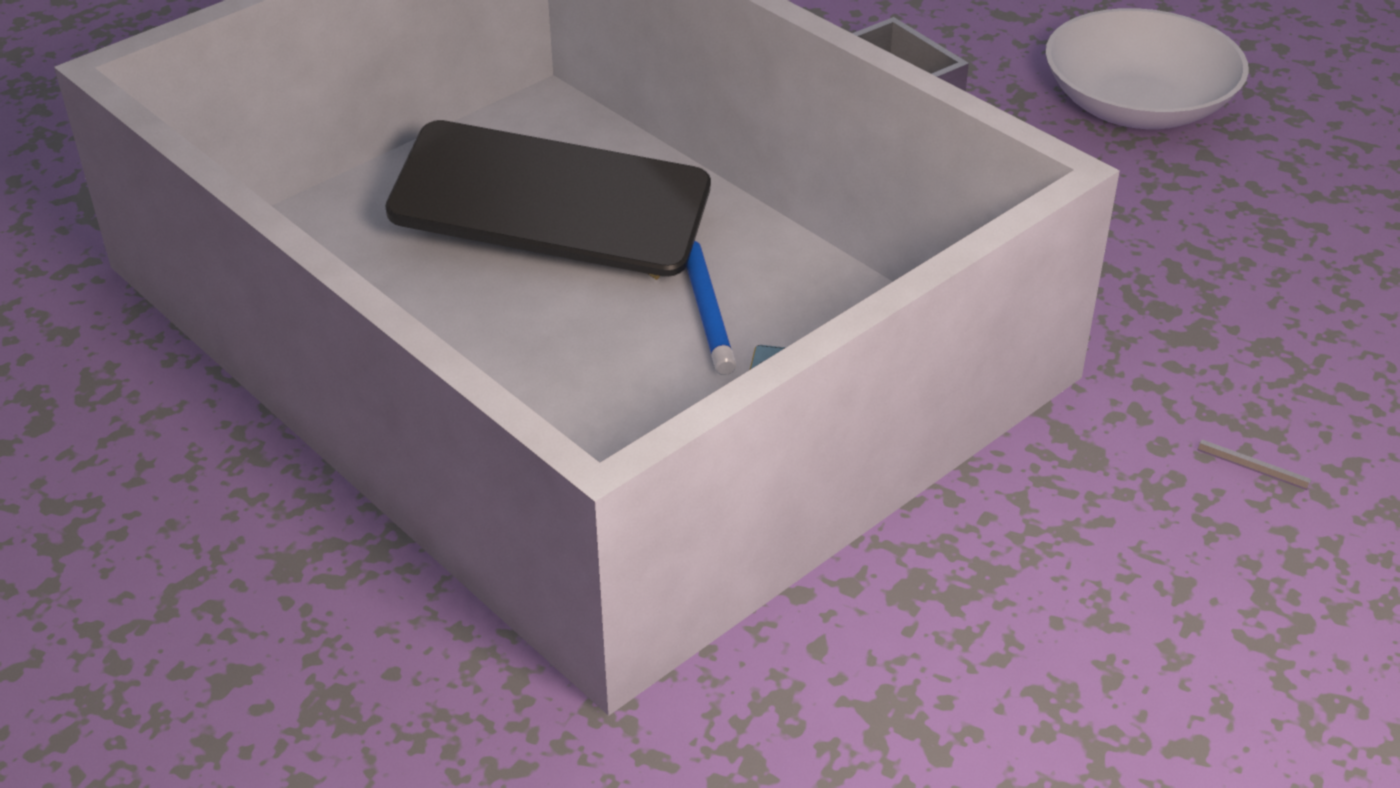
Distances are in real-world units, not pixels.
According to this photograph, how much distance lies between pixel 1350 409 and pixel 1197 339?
0.264 ft

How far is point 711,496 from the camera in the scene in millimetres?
673

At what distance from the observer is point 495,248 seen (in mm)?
928

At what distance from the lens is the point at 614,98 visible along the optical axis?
3.344 feet

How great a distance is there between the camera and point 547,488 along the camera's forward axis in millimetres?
646

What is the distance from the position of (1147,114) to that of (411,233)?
0.409m

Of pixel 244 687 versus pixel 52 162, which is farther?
pixel 52 162

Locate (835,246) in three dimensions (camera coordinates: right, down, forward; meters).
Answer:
(0.071, -0.077, 0.927)

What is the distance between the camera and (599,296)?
897 mm

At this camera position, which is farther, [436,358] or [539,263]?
[539,263]

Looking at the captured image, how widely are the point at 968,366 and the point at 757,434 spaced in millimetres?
135

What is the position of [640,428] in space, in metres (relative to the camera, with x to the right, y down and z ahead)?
(-0.028, 0.016, 0.822)

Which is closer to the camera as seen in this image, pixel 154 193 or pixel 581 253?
pixel 154 193

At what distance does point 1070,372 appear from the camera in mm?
841

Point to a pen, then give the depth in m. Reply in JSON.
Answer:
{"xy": [710, 312], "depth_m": 0.870}

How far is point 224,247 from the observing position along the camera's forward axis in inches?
30.79

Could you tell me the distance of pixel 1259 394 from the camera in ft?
2.765

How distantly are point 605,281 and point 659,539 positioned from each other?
0.270 meters

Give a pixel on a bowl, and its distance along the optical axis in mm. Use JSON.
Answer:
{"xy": [1145, 67], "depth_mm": 1056}
